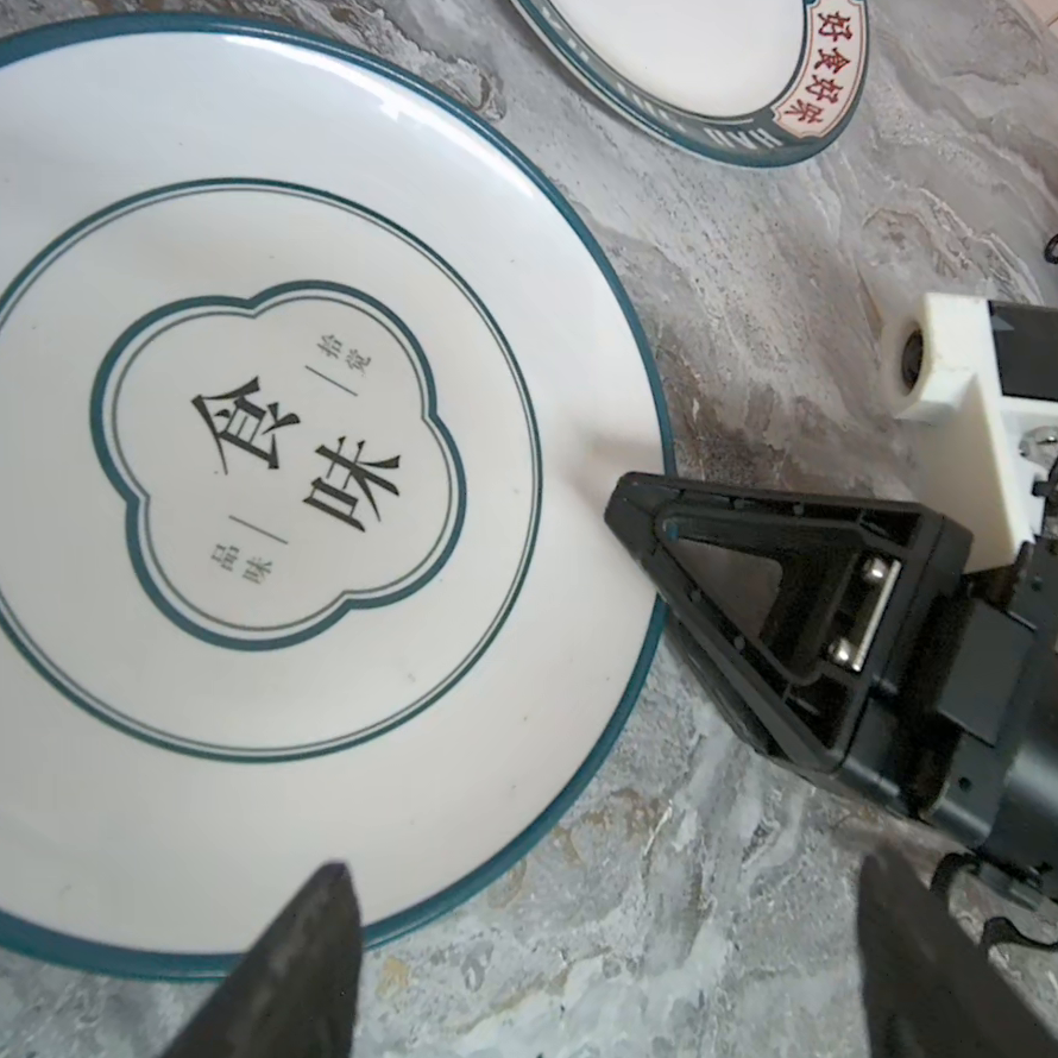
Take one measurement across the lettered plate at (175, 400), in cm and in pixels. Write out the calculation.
True size ≈ 18.9 cm
Edges: (140, 974), (207, 20)
Apparent size = √((207 − 140)² + (974 − 20)²) = 956 px
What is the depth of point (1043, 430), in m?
0.234
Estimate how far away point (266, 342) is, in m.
0.198
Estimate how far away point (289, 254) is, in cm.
20.5
